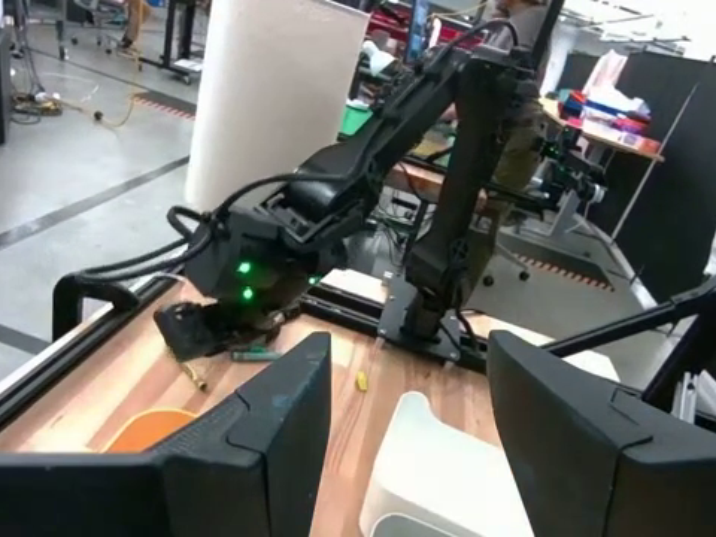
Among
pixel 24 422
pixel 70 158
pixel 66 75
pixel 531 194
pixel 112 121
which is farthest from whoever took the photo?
pixel 66 75

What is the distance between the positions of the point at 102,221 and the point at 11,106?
1.365 meters

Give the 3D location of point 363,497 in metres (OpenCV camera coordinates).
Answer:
(0.006, 0.227, 0.475)

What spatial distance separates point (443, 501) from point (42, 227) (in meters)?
2.484

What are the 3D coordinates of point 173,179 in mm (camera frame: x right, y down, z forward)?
(-1204, -582, 3195)

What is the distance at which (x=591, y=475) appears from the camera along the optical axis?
0.066m

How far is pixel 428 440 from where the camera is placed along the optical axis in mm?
502

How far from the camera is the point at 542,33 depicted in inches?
59.13

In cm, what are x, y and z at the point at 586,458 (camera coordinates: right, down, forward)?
(3.2, 2.7, 6.7)

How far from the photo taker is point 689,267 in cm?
312.2

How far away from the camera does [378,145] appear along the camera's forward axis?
44.7cm

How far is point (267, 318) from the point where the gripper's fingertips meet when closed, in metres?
0.406

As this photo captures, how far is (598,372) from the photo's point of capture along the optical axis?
30.64 inches

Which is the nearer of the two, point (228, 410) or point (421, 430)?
point (228, 410)

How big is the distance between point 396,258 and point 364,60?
1.041 meters

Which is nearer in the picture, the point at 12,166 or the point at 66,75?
the point at 12,166

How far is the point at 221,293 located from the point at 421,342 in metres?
0.379

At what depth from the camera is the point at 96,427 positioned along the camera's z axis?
463mm

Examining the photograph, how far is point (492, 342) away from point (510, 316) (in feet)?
9.028

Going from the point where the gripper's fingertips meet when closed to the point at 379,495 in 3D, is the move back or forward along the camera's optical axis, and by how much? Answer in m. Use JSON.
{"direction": "forward", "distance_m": 0.290}

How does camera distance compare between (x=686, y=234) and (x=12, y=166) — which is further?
(x=686, y=234)

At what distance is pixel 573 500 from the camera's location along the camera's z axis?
0.070 meters

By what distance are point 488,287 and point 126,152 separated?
8.580 ft

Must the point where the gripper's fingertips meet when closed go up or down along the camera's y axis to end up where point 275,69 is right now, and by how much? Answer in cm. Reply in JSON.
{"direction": "up", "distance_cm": 20.9}

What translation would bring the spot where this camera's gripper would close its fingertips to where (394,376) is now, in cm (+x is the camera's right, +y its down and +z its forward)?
(3.7, 12.7, 54.5)

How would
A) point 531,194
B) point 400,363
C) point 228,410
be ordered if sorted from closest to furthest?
1. point 228,410
2. point 400,363
3. point 531,194

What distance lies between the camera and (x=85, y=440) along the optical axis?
17.70 inches
